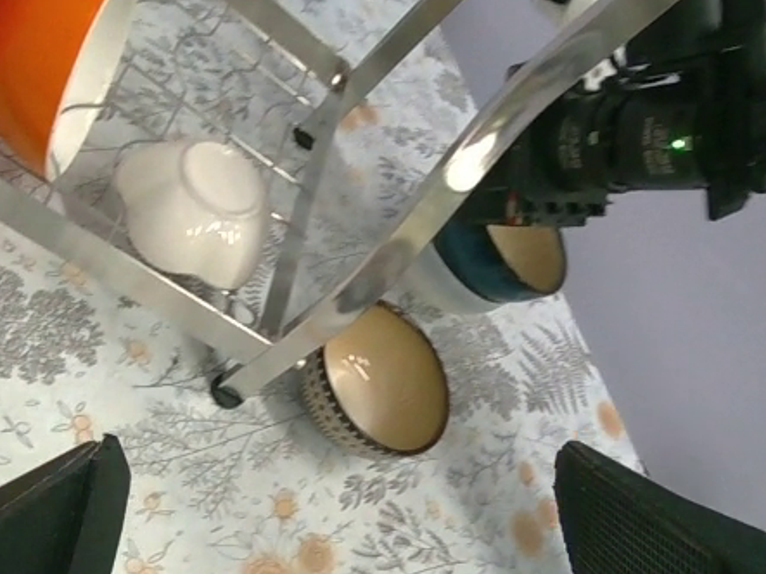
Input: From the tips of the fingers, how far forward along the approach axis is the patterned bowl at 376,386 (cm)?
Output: roughly 24 cm
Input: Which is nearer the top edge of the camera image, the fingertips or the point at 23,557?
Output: the fingertips
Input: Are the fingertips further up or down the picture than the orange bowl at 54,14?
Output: down
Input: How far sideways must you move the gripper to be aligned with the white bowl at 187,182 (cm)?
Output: 8 cm to the left
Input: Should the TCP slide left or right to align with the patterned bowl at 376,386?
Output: right
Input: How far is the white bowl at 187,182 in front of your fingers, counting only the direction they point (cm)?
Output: roughly 25 cm
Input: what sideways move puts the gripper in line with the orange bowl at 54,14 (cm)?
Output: 13 cm to the left
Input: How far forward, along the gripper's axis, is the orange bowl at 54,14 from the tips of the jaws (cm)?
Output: roughly 24 cm
